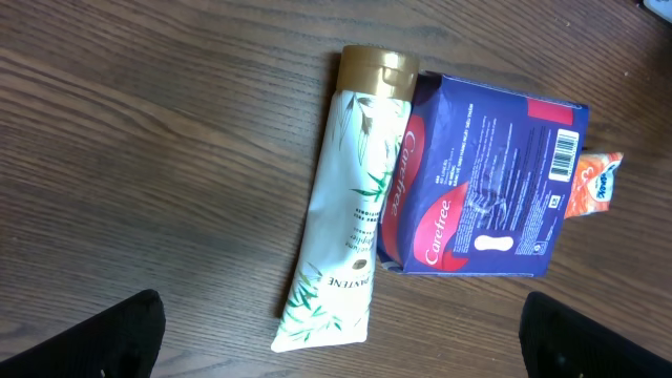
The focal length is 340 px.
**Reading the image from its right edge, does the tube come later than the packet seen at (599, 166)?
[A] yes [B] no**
A

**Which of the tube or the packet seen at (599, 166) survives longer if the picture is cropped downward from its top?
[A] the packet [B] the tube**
B

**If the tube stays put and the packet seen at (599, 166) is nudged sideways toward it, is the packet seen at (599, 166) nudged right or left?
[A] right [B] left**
B

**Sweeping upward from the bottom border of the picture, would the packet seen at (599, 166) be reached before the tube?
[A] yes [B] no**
B

